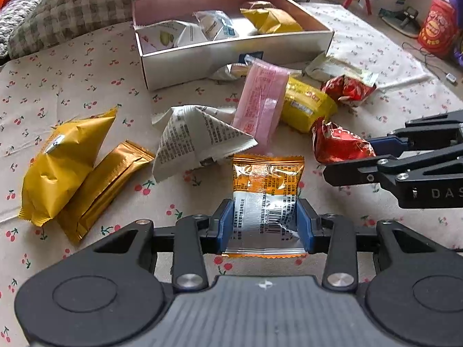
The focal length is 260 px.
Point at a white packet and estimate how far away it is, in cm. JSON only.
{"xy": [196, 138], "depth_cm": 17.9}
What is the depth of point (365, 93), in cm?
26.4
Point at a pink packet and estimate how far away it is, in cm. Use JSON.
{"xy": [261, 102], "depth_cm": 21.8}
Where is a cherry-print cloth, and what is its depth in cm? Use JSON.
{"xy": [90, 74], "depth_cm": 27.4}
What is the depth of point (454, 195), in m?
0.102
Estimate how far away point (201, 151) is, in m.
0.182
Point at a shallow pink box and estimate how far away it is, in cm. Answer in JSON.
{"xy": [185, 64], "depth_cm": 25.8}
